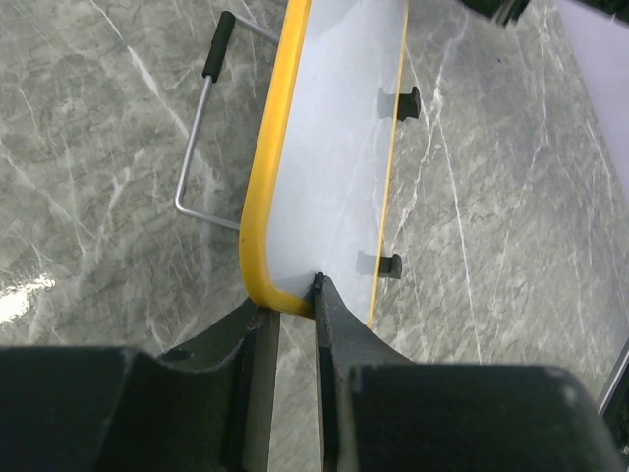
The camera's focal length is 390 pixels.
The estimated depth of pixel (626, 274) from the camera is 0.59 metres.
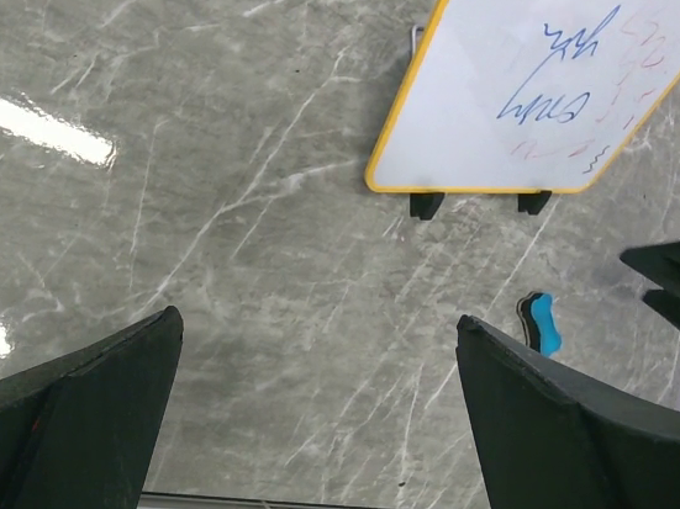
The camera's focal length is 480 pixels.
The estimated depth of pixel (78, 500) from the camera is 0.09 metres.
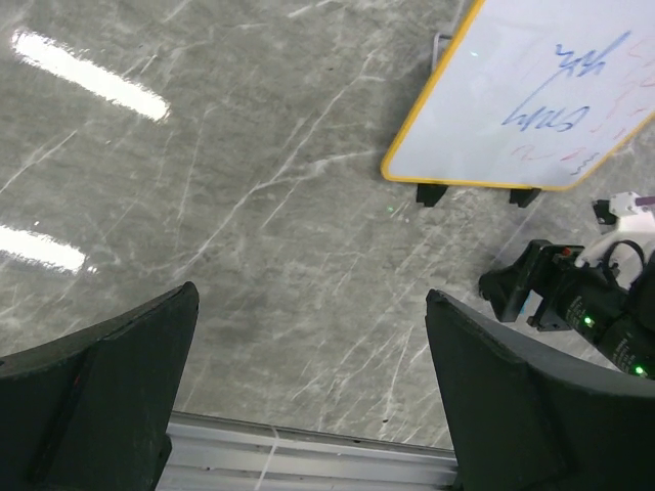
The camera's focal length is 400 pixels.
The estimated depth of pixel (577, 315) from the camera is 0.38 metres.
